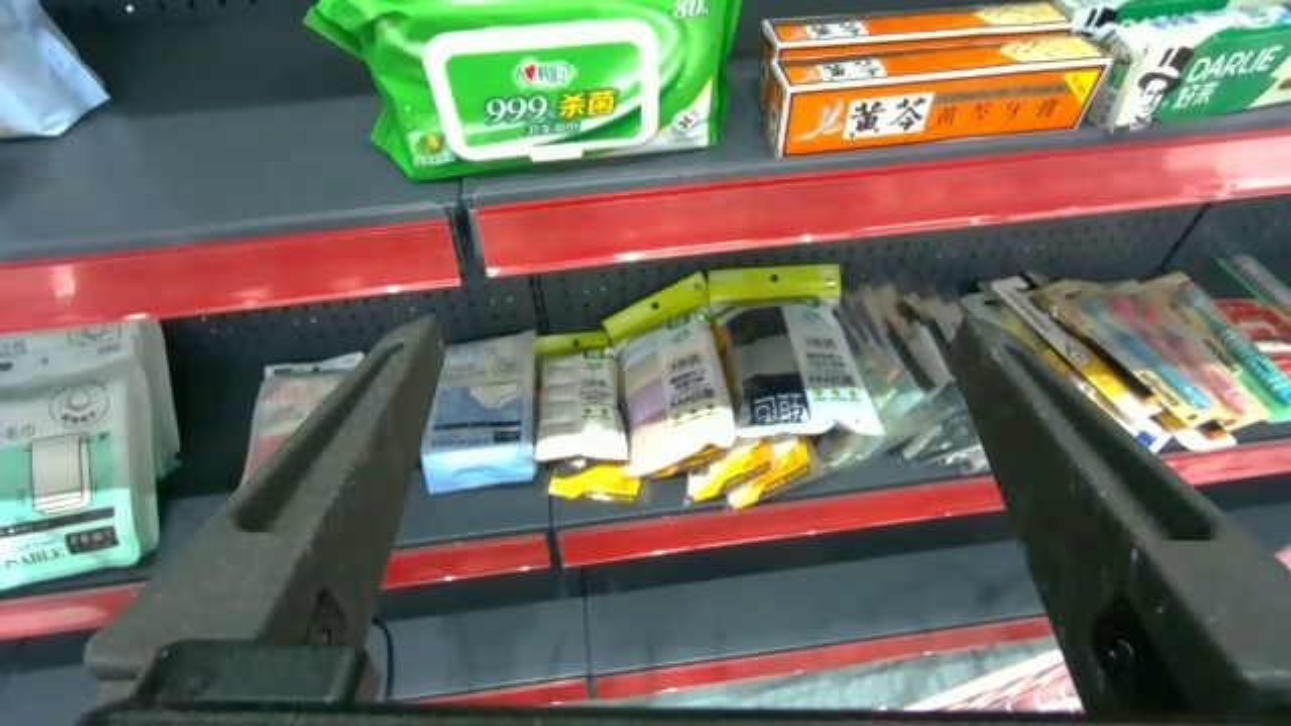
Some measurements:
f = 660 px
### Jaw opening for the white pack at [579, 422]?
8.7 cm

### Compare the green wipes pack at [521, 81] with the white pack at [579, 422]: which one is closer to the camera?
the green wipes pack

